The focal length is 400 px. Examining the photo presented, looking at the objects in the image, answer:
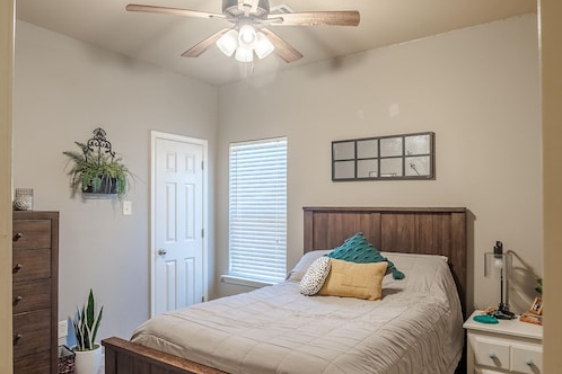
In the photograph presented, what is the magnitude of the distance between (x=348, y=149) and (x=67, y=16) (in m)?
2.49

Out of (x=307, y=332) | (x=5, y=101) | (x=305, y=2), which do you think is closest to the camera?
(x=5, y=101)

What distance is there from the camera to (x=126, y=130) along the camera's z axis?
3835 millimetres

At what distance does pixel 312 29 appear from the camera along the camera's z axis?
3.20 m

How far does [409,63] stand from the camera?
3415mm

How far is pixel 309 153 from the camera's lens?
4004 millimetres

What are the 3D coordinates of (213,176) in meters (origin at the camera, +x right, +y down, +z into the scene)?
(-0.79, -0.12, 4.71)

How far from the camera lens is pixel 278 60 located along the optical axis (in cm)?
394

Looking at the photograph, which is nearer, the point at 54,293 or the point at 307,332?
the point at 307,332

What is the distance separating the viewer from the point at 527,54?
9.43ft

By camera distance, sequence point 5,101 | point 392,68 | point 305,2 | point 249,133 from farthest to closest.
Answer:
point 249,133 > point 392,68 > point 305,2 > point 5,101

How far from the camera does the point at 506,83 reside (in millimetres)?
2960

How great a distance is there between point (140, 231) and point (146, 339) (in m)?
1.89

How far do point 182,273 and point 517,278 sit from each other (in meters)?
3.17

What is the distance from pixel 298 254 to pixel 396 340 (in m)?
2.16

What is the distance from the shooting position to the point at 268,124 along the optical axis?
432 centimetres

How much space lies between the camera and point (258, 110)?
4415mm

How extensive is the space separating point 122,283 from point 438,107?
3228 mm

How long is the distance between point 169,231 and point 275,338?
8.41 ft

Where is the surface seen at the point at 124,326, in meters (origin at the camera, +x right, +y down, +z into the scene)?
(-1.46, 1.31, 3.74)

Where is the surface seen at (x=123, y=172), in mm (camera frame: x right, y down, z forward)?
(-1432, -125, 3691)

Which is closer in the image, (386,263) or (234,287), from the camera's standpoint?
(386,263)

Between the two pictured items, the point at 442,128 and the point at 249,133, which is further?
the point at 249,133
